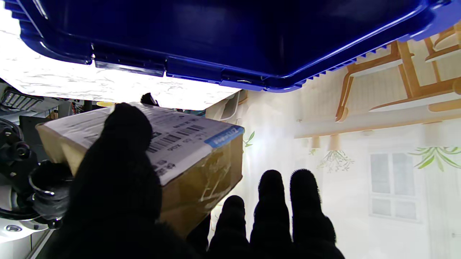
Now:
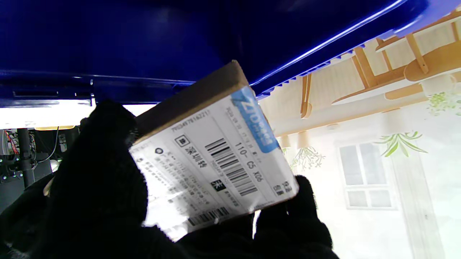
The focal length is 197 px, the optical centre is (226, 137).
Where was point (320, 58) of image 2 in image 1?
[347, 56]
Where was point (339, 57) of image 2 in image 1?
[364, 55]
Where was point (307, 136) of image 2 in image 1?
[339, 139]
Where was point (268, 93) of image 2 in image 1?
[300, 85]
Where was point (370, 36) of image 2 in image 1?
[390, 39]
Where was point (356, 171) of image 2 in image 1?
[384, 180]
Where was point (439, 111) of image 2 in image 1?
out of view
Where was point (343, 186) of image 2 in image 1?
[369, 193]
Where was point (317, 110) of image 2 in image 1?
[353, 115]
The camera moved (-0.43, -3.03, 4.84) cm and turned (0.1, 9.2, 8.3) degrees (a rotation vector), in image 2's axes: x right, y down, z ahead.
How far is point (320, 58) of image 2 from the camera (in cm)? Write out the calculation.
In image 1: (347, 56)
Lens distortion: small
Corrected for the turn = (347, 56) rotated by (-0.1, -9.2, -8.3) degrees = (296, 49)
Parallax in x = 296 - 320 = -24 px
Pixels from centre = 296 - 226 = 70 px
Depth = (focal length * move right - pixels from centre * move ahead) / parallax = (197 * (-0.43) - 70 * 4.84) / (-24) = (-84.71 - 338.8) / (-24) = -423.51 / (-24) = 17.6 cm
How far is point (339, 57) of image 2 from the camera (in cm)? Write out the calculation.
In image 1: (364, 55)
Lens distortion: small
Corrected for the turn = (364, 55) rotated by (-0.1, -9.2, -8.3) degrees = (310, 47)
Parallax in x = 310 - 339 = -29 px
Pixels from centre = 310 - 226 = 84 px
Depth = (focal length * move right - pixels from centre * move ahead) / parallax = (197 * (-0.43) - 84 * 4.84) / (-29) = (-84.71 - 406.56) / (-29) = -491.27 / (-29) = 16.9 cm
